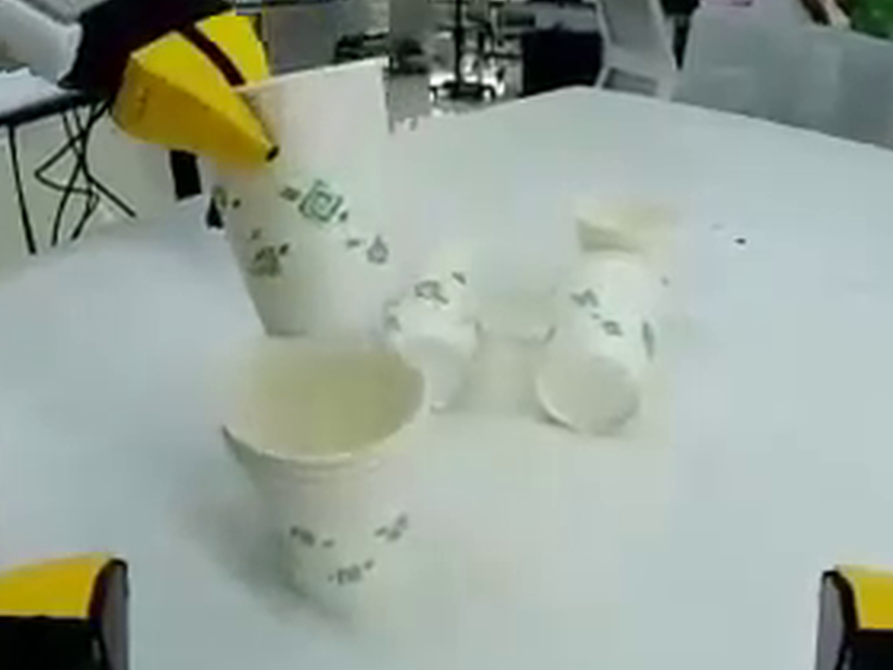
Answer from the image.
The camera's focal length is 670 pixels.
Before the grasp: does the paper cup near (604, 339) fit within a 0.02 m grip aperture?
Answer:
no
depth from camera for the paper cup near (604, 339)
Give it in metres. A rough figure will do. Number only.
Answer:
0.34
